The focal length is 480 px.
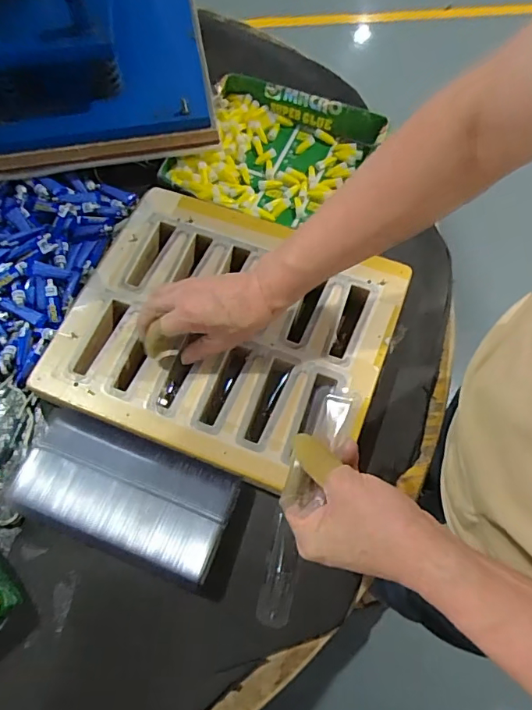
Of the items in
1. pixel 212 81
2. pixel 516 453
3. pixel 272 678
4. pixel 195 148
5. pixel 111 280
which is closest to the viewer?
pixel 516 453

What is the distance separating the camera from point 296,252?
43.1 centimetres

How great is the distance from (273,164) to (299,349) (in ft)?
0.997

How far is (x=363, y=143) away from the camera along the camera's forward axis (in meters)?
0.676

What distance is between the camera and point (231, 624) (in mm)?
451

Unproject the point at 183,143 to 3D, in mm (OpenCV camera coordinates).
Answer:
(-106, -274, 619)

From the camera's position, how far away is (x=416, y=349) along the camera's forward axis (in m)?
0.557

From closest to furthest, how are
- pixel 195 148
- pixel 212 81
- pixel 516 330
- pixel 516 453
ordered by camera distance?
pixel 516 453, pixel 516 330, pixel 195 148, pixel 212 81

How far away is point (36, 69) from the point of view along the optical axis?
0.562 metres

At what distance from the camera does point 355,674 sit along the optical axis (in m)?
1.105

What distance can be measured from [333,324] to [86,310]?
27.4cm

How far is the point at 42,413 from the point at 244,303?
0.260 m

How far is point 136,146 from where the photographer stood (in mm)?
617

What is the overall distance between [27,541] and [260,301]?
325 millimetres

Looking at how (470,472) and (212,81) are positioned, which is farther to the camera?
(212,81)

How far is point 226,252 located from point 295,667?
17.11 inches

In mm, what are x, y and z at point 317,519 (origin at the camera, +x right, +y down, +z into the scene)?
(36, 116, 337)

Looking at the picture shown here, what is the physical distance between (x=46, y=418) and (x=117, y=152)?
1.143ft

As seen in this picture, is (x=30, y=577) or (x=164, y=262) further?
(x=164, y=262)

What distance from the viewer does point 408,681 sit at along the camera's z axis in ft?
3.610

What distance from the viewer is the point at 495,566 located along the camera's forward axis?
1.004 feet

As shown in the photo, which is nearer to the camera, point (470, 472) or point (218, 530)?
point (470, 472)

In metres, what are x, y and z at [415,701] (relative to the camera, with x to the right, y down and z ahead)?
(0.339, 0.784, 1.085)
